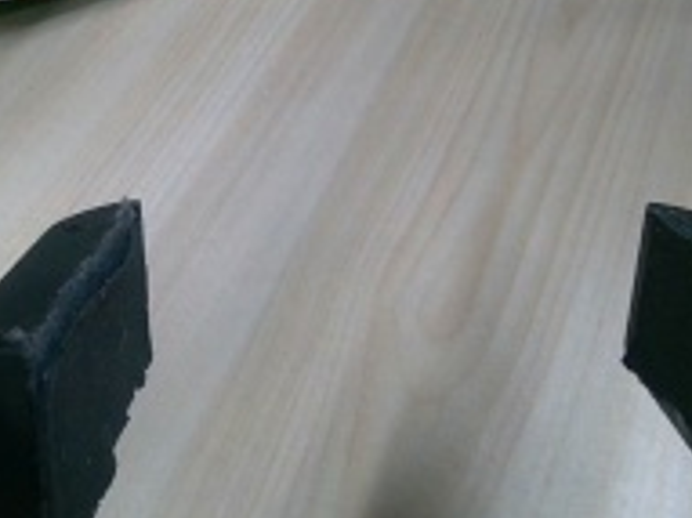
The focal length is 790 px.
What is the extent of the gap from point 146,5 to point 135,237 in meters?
0.135

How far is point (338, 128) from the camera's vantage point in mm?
189

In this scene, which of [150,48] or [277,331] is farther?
[150,48]

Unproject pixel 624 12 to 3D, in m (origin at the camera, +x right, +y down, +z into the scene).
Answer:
(0.077, -0.068, 0.215)

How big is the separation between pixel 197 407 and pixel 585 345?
3.07 inches

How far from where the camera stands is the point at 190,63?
19.9 cm

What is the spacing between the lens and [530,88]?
0.651 feet

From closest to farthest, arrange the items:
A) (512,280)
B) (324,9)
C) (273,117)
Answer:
(512,280) → (273,117) → (324,9)

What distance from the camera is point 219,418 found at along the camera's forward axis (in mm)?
150

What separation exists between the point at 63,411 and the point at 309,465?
7.9 cm

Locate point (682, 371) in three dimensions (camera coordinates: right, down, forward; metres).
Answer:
(0.039, 0.013, 0.092)

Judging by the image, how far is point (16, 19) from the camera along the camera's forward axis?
0.205m

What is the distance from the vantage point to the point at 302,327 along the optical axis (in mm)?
161

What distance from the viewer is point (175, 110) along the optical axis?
190mm

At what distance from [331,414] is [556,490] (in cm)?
4.3

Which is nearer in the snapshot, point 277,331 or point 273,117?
point 277,331

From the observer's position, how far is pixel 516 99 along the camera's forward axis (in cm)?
19.7

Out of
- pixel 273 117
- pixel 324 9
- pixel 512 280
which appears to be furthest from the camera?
pixel 324 9

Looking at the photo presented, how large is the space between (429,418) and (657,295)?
65mm

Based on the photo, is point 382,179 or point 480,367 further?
point 382,179

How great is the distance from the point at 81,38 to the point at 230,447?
0.118 m

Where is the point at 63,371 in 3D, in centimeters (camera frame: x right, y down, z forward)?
(-2.6, 1.0, 7.3)

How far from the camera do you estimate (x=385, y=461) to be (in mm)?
147
